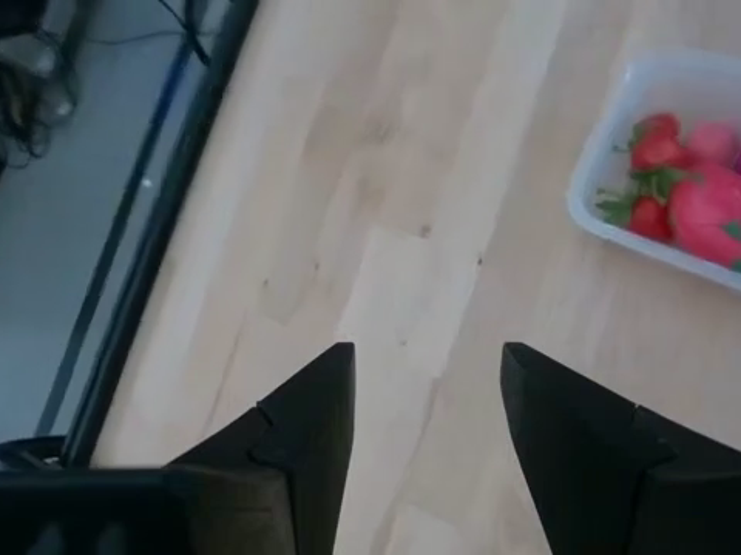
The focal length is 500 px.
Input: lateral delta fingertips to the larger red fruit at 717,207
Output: Should be 17.3 centimeters to the right.
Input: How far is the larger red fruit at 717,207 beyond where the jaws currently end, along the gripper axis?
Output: Something like 17.8 centimeters.
